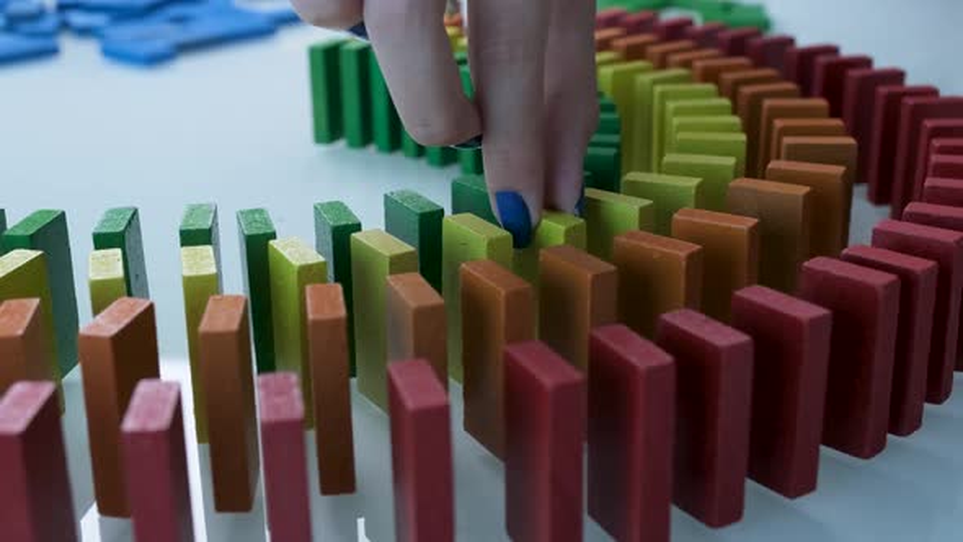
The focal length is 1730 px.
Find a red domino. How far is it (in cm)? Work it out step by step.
Position in the image: (709, 415)
Edges: (701, 314), (717, 526)
Size in the image = √((717 - 701)² + (526 - 314)²) = 213 px
Real size ≈ 4.7 cm
Distance = focal length × real size / size in the image = 1730 × 4.7 / 213 = 38.2 cm
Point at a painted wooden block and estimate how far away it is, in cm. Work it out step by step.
Position in the image: (113, 390)
Edges: (102, 515), (124, 297)
Size in the image = √((124 - 102)² + (515 - 297)²) = 219 px
Real size ≈ 4.8 cm
Distance = focal length × real size / size in the image = 1730 × 4.8 / 219 = 37.9 cm
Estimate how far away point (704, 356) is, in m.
0.38
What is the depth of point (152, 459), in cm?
33.9
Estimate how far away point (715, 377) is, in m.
0.37
